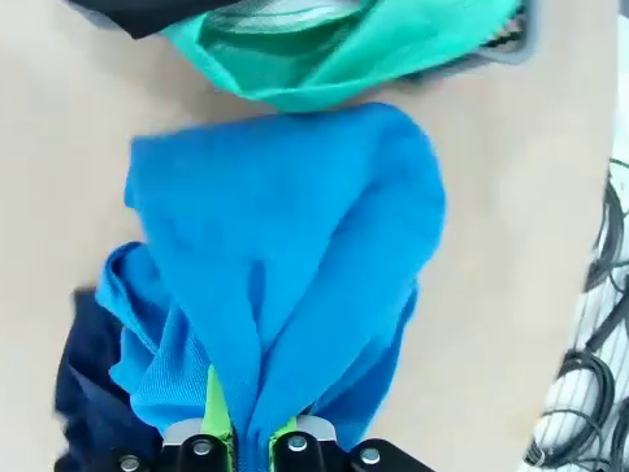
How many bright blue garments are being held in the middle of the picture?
There is one.
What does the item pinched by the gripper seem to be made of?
Soft fabric
Estimate the distance between the camera and the point at (506,89).
0.364 m.
Looking at this photo, is the navy garment at (89,364) or the point at (480,356) farther from where the picture was taken?
The point at (480,356).
Estimate the distance between the camera and the point at (291,14).
0.171 m.
The point at (274,444) is how far from the camera?
0.108 m.
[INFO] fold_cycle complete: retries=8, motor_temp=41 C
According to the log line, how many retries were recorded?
8 retries
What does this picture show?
A gripper pinches a bright blue piece of clothing over a pale surface, with a dark navy cloth beside it, green and black cloth on a grey basket at the top, and black cables at the right.
